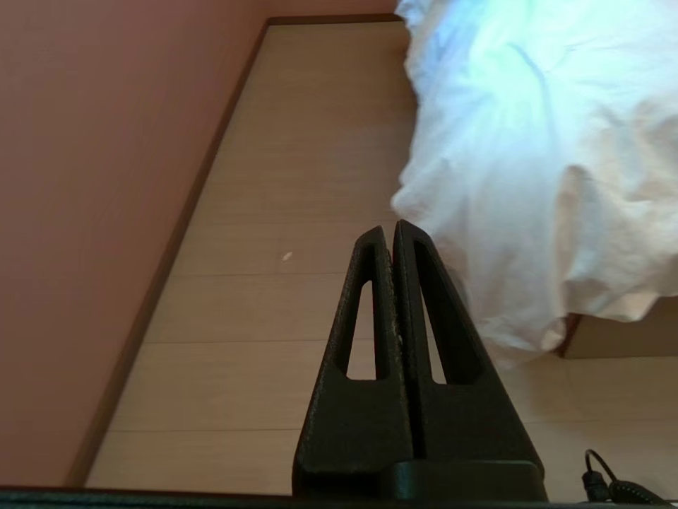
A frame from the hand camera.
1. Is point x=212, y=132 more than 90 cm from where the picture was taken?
yes
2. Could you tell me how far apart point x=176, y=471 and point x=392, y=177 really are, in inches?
Around 37.7 in.
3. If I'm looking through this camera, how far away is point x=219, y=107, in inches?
62.4 in, roughly.
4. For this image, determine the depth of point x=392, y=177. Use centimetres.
It's about 138.0 cm away.
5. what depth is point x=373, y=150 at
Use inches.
That's 59.1 in.
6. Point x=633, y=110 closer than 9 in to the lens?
no
